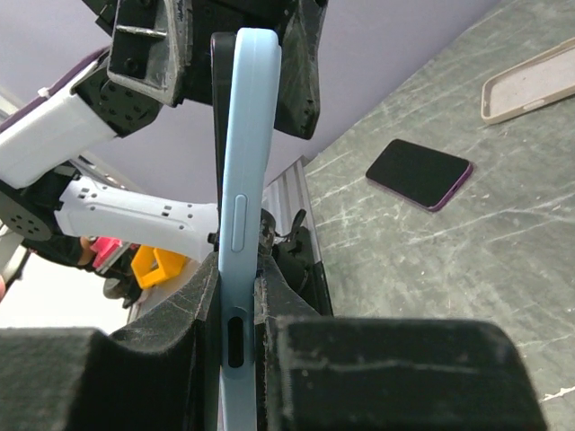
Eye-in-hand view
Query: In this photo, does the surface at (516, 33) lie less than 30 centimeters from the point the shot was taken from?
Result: Nope.
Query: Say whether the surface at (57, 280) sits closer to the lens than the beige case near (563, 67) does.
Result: Nope.
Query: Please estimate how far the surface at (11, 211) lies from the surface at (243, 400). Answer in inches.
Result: ~17.5 inches.
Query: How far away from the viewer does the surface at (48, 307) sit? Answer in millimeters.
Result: ~2449 millimeters.
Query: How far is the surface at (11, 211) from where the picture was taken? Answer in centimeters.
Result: ~43.1 centimeters.
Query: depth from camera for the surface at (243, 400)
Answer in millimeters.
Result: ~119 millimeters.
